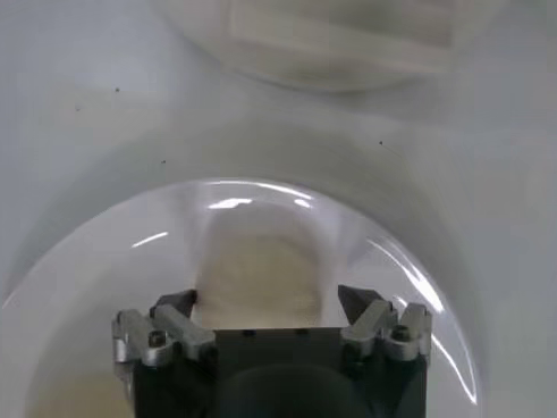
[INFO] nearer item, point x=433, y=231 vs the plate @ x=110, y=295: The plate @ x=110, y=295
